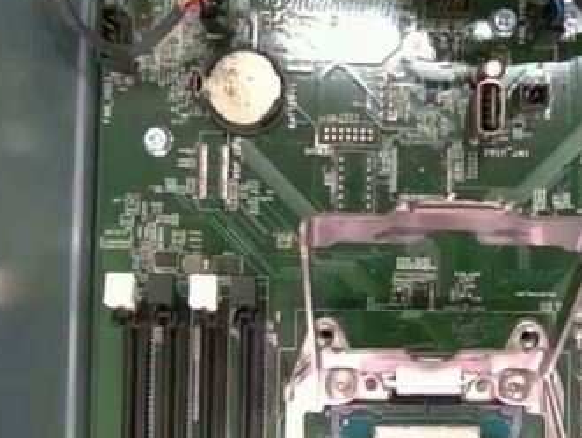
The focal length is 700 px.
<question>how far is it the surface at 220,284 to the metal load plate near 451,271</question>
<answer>Roughly 6.2 centimeters in a straight line.</answer>
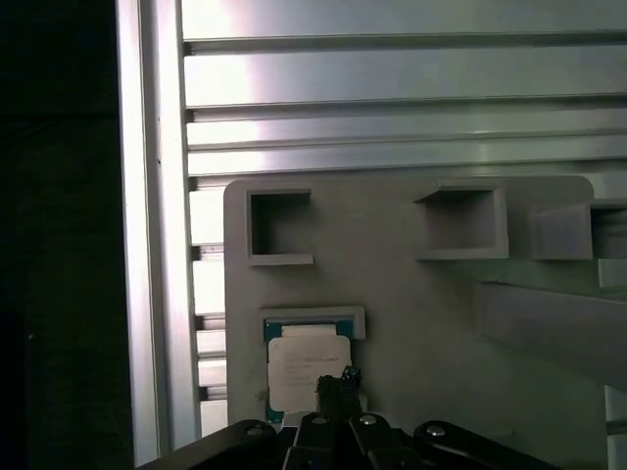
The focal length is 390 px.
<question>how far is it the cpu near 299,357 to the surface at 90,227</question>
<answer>Roughly 101.8 centimeters in a straight line.</answer>
